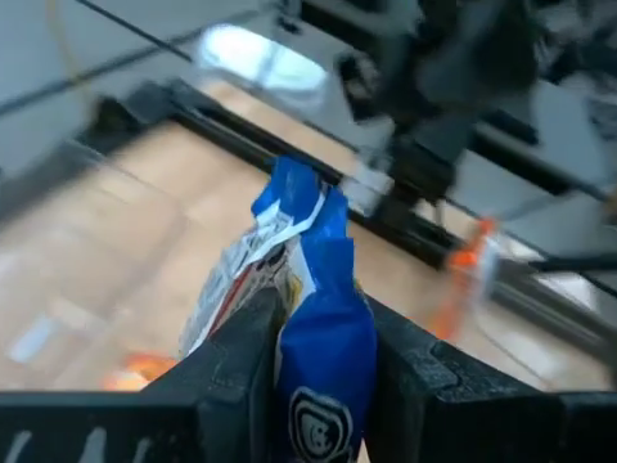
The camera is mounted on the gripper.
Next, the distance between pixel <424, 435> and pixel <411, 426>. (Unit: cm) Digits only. 0.4
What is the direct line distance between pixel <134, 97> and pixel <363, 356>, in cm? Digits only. 63.0
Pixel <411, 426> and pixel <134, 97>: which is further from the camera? pixel <134, 97>
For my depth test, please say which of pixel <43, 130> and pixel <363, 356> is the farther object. pixel <43, 130>
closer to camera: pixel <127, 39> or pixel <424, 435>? pixel <424, 435>
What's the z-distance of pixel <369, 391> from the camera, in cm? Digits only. 7.7
